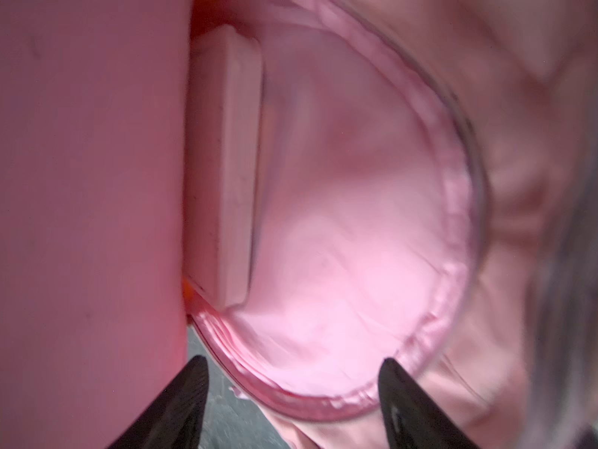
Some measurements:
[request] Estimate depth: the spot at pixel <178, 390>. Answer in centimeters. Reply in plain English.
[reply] The depth of the spot at pixel <178, 390> is 7.9 centimetres.
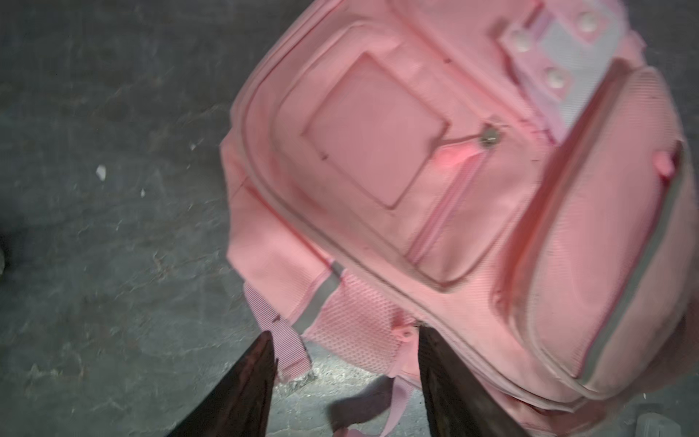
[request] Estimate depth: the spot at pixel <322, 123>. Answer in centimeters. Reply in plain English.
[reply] The depth of the spot at pixel <322, 123> is 16.2 centimetres.
